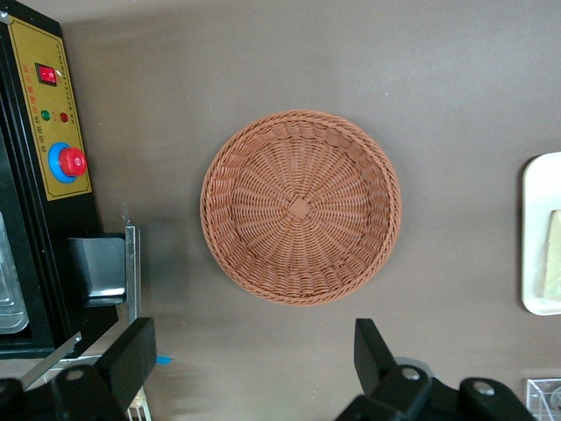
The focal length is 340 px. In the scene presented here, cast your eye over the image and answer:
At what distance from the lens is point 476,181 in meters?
0.522

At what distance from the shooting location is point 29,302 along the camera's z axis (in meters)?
0.461

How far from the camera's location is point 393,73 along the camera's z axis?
494mm

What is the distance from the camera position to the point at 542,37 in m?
0.470

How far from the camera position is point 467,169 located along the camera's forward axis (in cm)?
51.8

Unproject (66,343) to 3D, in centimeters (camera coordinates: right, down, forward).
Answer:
(-29.7, 17.6, 46.3)

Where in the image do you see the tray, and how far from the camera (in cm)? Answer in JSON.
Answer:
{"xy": [536, 238], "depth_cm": 52.8}

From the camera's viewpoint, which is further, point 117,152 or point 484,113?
point 117,152

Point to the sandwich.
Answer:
(552,267)

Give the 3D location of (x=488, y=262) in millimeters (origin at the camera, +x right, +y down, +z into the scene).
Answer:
(335, 78, 551)

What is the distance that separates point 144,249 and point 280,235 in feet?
0.796

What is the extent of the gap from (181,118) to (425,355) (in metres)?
0.577

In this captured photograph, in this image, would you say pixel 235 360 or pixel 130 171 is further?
pixel 235 360

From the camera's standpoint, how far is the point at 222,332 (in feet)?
2.027

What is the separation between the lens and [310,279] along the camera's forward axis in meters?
0.549

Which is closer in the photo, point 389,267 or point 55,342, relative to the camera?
point 55,342

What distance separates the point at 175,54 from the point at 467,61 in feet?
1.402

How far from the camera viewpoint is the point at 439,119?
1.654 ft

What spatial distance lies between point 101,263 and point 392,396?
519mm
